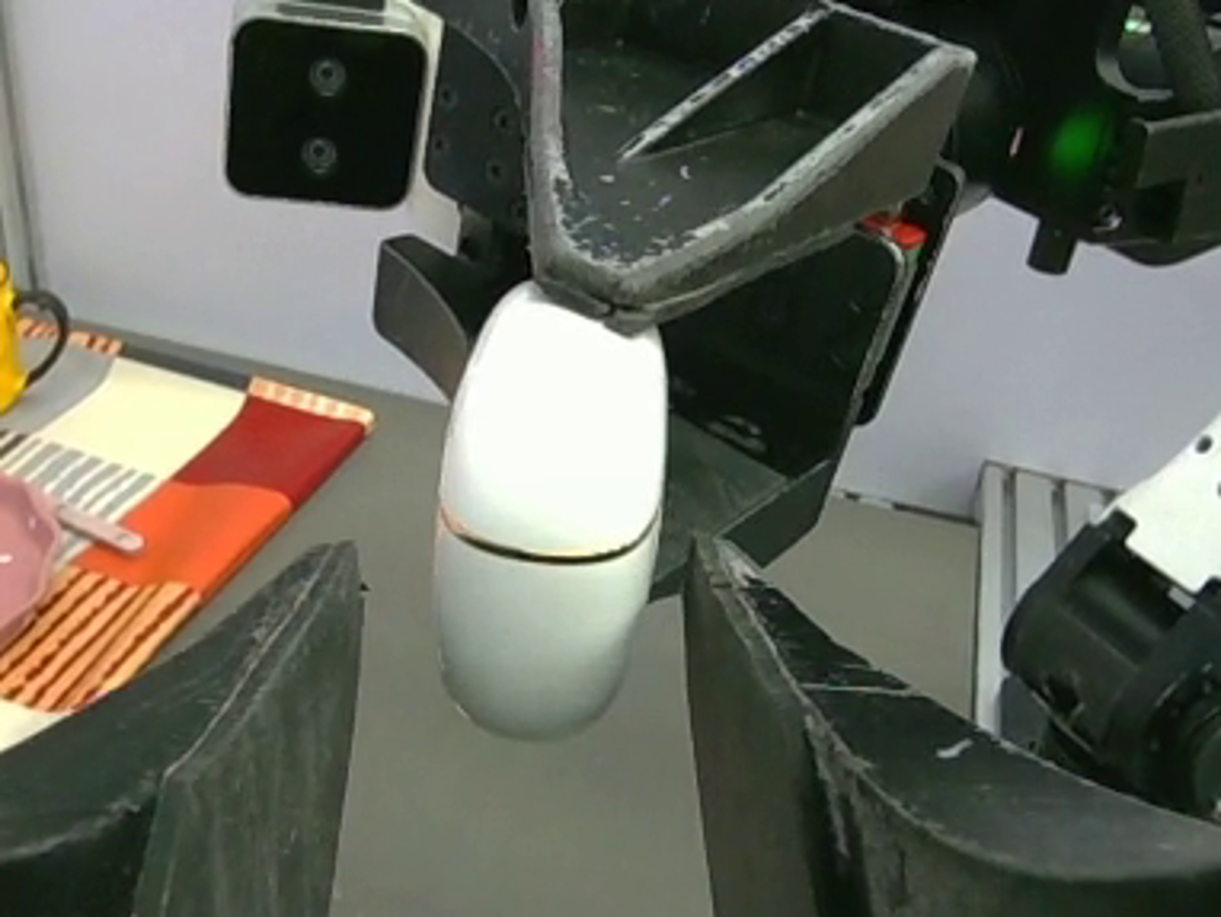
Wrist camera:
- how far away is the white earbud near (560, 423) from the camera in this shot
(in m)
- Approx. 0.122 m
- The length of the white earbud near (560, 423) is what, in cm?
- Approx. 4.4 cm
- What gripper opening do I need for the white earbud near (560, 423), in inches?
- Approx. 0.8 in
